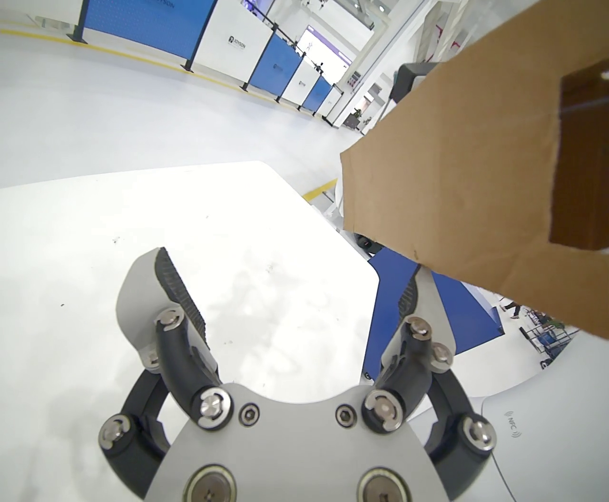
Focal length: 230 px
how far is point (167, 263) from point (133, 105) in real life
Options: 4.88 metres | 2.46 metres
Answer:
2.46 metres
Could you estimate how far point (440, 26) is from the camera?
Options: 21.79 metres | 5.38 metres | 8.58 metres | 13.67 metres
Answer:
5.38 metres
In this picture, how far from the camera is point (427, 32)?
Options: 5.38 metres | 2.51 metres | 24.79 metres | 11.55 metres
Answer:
5.38 metres
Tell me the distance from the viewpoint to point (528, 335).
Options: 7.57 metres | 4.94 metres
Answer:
4.94 metres
